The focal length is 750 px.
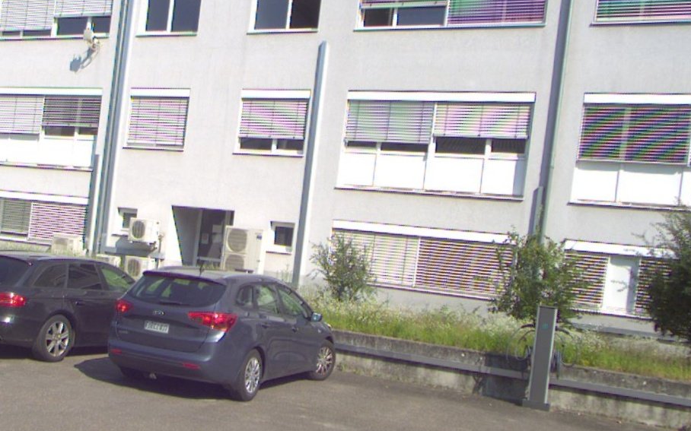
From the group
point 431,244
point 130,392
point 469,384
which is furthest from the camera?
point 431,244

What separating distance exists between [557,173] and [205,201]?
336 inches

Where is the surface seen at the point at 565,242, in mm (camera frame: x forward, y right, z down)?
(17343, 4646, 610)

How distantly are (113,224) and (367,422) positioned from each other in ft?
45.9

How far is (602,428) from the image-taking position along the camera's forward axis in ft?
34.8

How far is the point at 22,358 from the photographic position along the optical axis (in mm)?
9599

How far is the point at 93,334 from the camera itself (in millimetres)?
10462

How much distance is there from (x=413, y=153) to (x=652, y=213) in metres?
5.15

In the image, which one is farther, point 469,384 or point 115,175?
point 115,175

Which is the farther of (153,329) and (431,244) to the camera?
(431,244)

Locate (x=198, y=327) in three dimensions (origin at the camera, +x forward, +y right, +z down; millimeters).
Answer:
(8200, -1633, 1201)

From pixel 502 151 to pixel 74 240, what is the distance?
12.0 m

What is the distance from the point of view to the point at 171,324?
8.32 meters

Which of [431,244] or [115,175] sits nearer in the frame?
[431,244]

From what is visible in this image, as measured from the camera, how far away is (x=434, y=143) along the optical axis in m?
18.5

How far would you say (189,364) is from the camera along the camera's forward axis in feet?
27.2

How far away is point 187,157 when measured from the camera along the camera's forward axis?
20104 mm

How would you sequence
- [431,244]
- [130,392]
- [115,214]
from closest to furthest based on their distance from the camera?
[130,392], [431,244], [115,214]

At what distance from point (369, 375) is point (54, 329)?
5367 mm

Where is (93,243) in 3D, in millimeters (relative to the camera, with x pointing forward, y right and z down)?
(20634, -7171, 733)

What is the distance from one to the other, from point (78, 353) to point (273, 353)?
133 inches

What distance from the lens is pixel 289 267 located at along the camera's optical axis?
19.0 meters

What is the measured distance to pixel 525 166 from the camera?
17.9m
